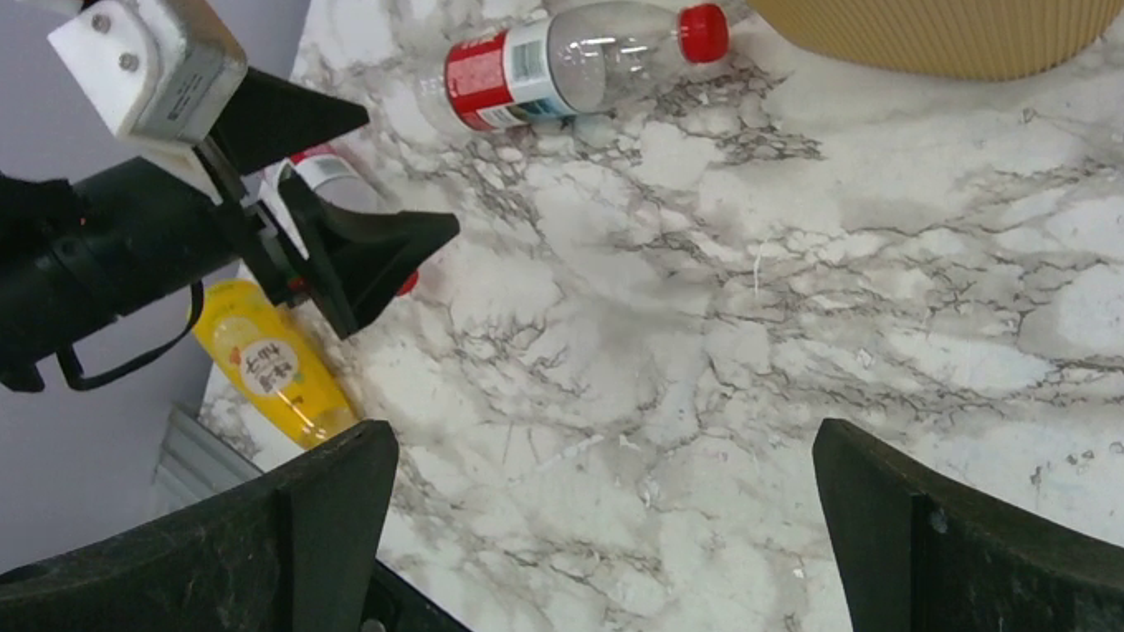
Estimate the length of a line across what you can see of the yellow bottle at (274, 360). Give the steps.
Real size ≈ 6.3 cm
Opposite edges: (240, 388), (303, 338)
Size in the image = √((303 − 240)² + (388 − 338)²) = 80 px
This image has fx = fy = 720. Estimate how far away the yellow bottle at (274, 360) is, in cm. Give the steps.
Distance = focal length × real size ÷ size in the image = 720 × 6.3 ÷ 80 = 56.7 cm
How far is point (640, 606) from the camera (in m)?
0.445
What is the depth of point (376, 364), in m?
0.593
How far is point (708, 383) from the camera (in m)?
0.434
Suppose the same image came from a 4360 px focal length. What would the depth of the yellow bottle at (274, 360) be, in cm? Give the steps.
Distance = focal length × real size ÷ size in the image = 4360 × 6.3 ÷ 80 = 343.4 cm
